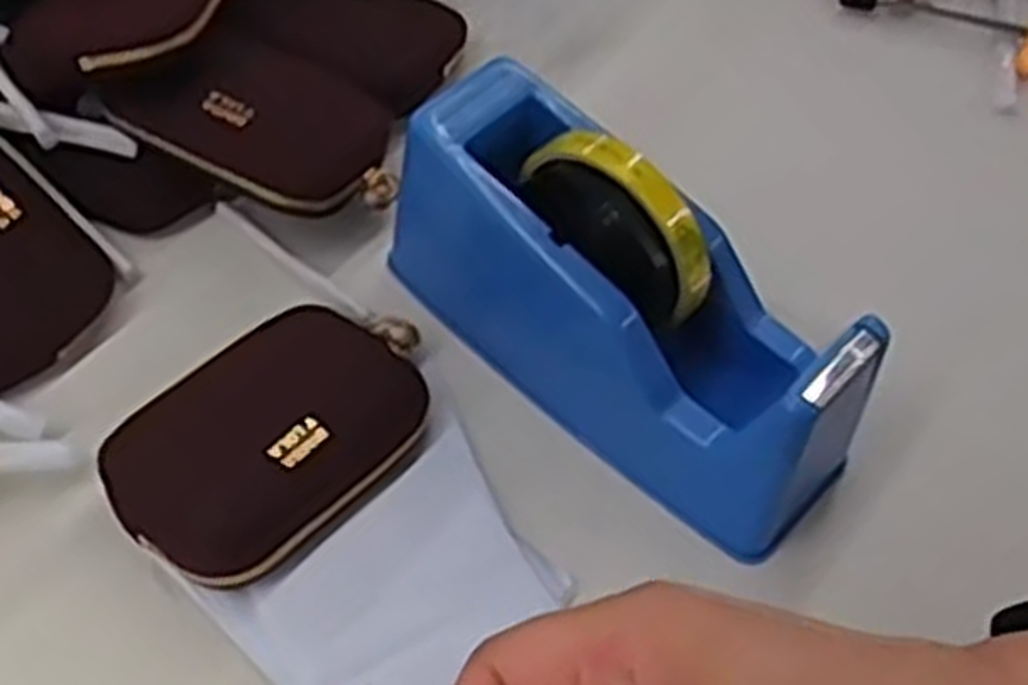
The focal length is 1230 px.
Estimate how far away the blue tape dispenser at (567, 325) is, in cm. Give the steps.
Edge pixels: (402, 151), (843, 464)
Real size ≈ 20.9 cm
Size in the image = √((843 - 402)² + (464 - 151)²) = 541 px
Depth = focal length × real size / size in the image = 1230 × 20.9 / 541 = 47.5 cm
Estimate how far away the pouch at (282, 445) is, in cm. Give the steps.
Edge pixels: (135, 542), (386, 341)
Real size ≈ 12.1 cm
Size in the image = √((386 - 135)² + (542 - 341)²) = 322 px
Depth = focal length × real size / size in the image = 1230 × 12.1 / 322 = 46.2 cm
